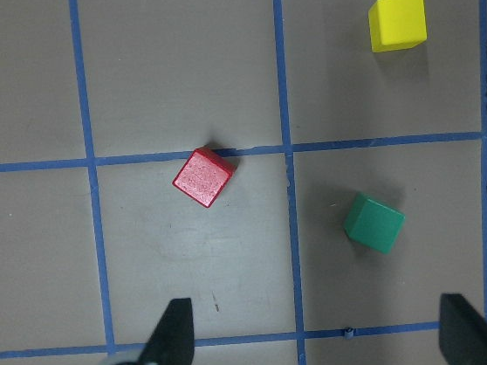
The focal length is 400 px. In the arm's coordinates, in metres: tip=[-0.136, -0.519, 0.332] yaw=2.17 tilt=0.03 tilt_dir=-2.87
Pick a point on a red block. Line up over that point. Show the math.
Red block: pixel (206, 173)
Going straight down, the gripper lands at: (289, 184)
Error right in the image ≈ -0.092 m
Error up in the image ≈ 0.022 m
Image right, in the arm's axes = (cos(yaw), sin(yaw)) = (cos(2.17), sin(2.17)) = (-0.564, 0.826)
Image up, in the arm's axes = (-sin(yaw), cos(yaw)) = (-0.826, -0.564)
Move = error right × image right + error up × image up = -0.092 × (-0.564, 0.826) + 0.022 × (-0.826, -0.564) = (0.034, -0.088) m
New position = tip + move = (-0.136, -0.519) + (0.034, -0.088) = (-0.102, -0.607) m
Length of the move = √(0.034² + (-0.088)²) = 0.094 m
Lined up before the move (within 0.02 m)? 0.094 ≥ 0.02, so no
